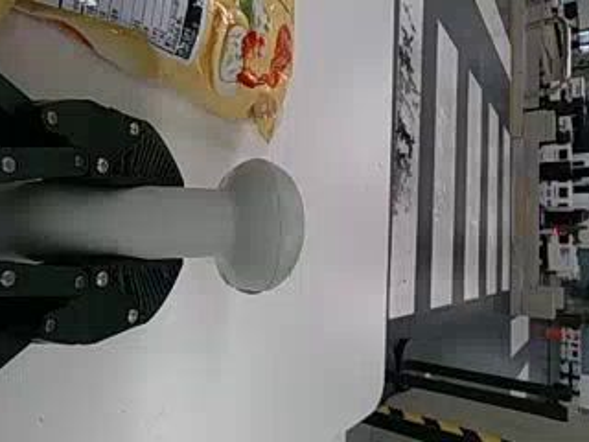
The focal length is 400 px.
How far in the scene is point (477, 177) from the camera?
4099mm

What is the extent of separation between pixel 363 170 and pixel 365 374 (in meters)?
0.254

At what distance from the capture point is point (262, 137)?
0.343 m

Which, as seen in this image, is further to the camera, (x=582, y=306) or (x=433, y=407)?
(x=582, y=306)

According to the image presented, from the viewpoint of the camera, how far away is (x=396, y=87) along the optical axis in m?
2.439

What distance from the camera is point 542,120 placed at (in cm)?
579.0

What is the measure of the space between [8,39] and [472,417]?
243.7 centimetres

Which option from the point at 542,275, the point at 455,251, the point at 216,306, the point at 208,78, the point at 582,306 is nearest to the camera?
the point at 208,78

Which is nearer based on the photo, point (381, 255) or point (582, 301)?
point (381, 255)

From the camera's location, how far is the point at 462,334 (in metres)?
3.660

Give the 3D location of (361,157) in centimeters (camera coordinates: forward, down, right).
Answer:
(48.5, -7.7, 8.2)

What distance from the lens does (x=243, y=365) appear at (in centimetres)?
32.7

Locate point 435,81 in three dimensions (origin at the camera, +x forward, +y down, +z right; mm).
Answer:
(3016, -1067, 1079)

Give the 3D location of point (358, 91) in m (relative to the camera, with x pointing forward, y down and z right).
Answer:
(0.480, -0.157, 0.077)

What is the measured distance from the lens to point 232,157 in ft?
1.044

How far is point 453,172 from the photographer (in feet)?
11.170

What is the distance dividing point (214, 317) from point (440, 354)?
3229 mm

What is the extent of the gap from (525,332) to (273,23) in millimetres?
8114

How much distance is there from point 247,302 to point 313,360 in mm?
120

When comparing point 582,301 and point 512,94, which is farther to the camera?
point 582,301

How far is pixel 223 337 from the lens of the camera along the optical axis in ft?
1.017

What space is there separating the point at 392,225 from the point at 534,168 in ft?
19.023

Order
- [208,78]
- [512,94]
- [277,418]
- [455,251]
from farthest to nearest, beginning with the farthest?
[512,94] > [455,251] > [277,418] > [208,78]
